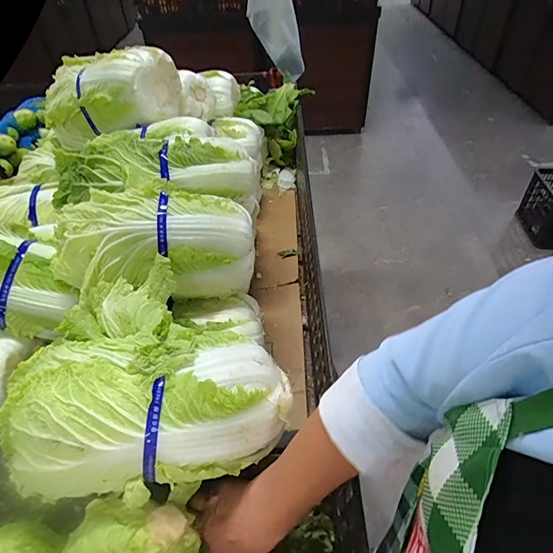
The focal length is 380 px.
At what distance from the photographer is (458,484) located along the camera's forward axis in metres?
0.22

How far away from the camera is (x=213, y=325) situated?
53.9 centimetres

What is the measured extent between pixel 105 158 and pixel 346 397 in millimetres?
545

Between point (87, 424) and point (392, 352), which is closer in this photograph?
point (392, 352)

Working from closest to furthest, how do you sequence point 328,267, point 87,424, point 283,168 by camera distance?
point 87,424
point 283,168
point 328,267

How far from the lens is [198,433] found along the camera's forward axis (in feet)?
1.23

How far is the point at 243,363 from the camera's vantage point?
1.332 ft

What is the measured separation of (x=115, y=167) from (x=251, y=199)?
23.3 centimetres

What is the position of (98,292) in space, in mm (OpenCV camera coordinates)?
(-236, 22, 501)

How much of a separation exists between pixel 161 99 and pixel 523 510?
3.028 feet

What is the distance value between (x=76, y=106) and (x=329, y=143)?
220.5 centimetres

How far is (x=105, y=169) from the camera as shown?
2.026ft

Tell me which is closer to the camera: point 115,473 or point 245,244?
point 115,473

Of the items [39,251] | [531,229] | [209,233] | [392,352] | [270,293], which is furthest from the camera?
[531,229]

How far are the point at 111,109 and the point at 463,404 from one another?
0.86m

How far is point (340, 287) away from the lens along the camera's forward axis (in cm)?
186.8

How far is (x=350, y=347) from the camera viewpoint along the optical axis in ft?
4.90

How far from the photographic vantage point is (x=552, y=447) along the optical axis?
0.591 ft

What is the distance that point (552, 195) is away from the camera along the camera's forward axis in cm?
223.4

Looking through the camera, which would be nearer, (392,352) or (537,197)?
(392,352)

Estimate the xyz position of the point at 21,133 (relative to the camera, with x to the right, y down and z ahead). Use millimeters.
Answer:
(-835, -469, 1237)

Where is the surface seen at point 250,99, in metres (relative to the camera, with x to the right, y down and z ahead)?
(-0.078, -0.528, 1.125)

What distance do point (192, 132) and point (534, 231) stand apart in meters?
2.15
